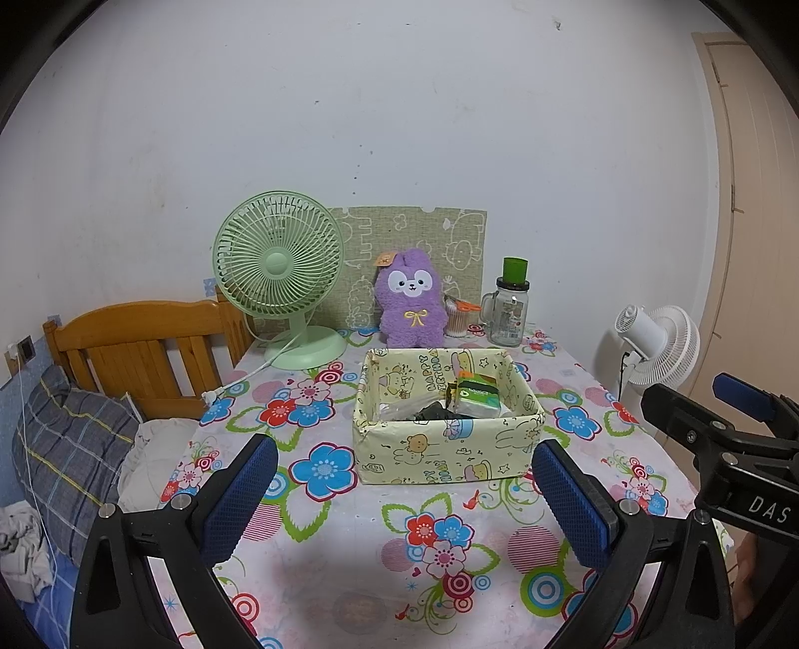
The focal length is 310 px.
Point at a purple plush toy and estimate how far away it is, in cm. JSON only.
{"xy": [412, 302], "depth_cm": 59.8}
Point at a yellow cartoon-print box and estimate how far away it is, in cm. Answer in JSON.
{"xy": [445, 450], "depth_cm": 28.9}
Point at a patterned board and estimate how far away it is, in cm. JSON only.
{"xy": [440, 240], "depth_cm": 66.4}
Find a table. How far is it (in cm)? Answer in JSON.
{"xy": [350, 549], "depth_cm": 24.9}
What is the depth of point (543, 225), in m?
0.67
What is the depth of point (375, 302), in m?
0.71
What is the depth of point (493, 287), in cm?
72.6
